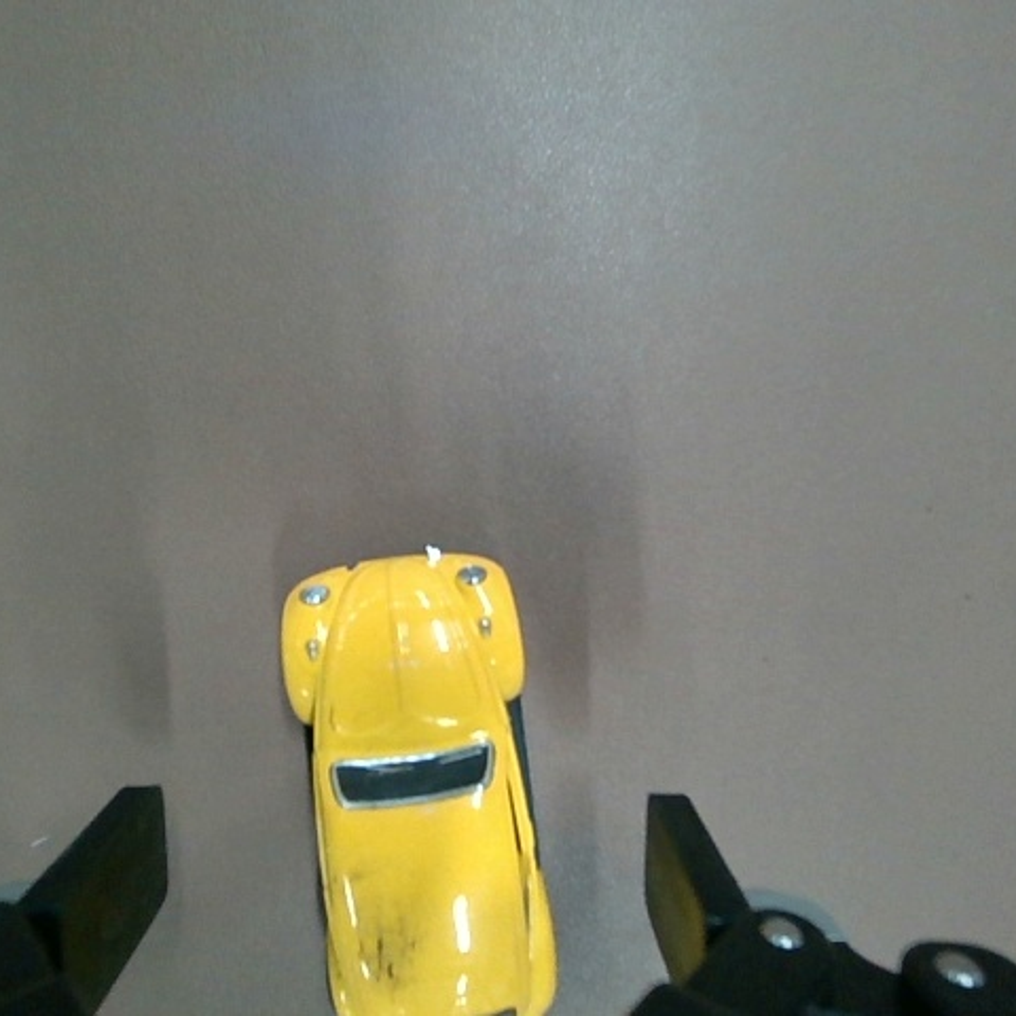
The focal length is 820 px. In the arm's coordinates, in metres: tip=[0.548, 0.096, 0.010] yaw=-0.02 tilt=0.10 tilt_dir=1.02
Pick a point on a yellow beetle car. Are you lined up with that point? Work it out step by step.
Yellow beetle car: pixel (403, 646)
Going straight down, the gripper lands at: (412, 809)
Offset right in the picture ≈ -0.001 m
Offset up in the picture ≈ 0.036 m
Picture right, in the arm's axes = (cos(yaw), sin(yaw)) = (cos(-0.02), sin(-0.02)) = (1.000, -0.020)
Picture up, in the arm's axes = (-sin(yaw), cos(yaw)) = (0.020, 1.000)
Move = offset right · picture right + offset up · picture up = -0.001 · (1.000, -0.020) + 0.036 · (0.020, 1.000) = (0.000, 0.036) m
Target = tip + move = (0.548, 0.096) + (0.000, 0.036) = (0.548, 0.132) m
Length of the move = √(0.000² + 0.036²) = 0.036 m
Lined up (within 0.02 m)? 0.036 ≥ 0.02, so no
